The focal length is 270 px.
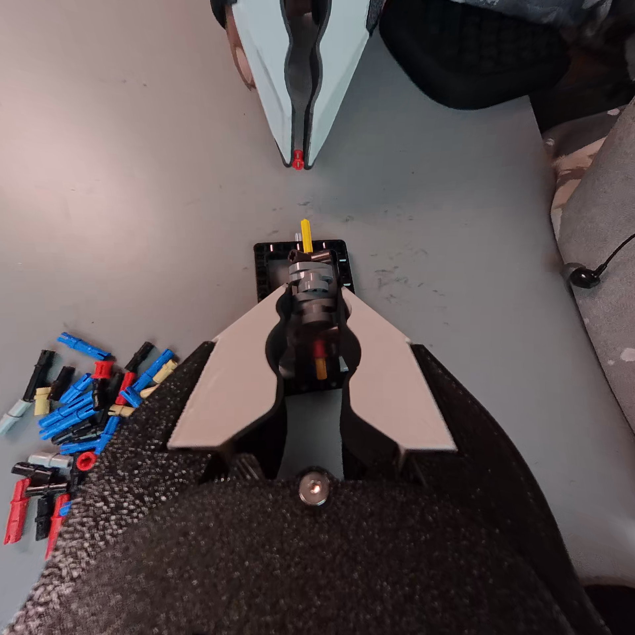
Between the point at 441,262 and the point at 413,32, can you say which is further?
the point at 413,32

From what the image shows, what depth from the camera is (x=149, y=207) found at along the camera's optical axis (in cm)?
15.9

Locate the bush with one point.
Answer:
(297, 159)

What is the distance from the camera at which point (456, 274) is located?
181mm

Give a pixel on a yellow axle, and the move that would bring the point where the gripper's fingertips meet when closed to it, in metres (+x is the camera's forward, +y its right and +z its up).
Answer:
(305, 233), offset (-0.005, -0.007, 0.032)

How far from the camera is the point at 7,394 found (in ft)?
0.412

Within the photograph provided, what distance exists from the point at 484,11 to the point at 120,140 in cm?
29.7

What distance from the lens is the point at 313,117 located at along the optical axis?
0.457 ft

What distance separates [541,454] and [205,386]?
19.6 centimetres

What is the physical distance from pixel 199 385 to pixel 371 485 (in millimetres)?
54

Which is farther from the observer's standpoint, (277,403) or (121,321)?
(121,321)

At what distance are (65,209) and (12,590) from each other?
0.179 meters

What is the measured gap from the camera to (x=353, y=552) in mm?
44

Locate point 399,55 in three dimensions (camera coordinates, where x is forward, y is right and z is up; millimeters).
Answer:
(214, 66, 210)

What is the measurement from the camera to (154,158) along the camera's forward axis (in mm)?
167

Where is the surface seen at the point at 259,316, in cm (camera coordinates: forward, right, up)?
(10.9, -2.4, 0.0)

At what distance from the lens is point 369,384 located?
0.079 meters

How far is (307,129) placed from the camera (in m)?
0.145

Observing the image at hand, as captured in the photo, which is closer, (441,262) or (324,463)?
(324,463)
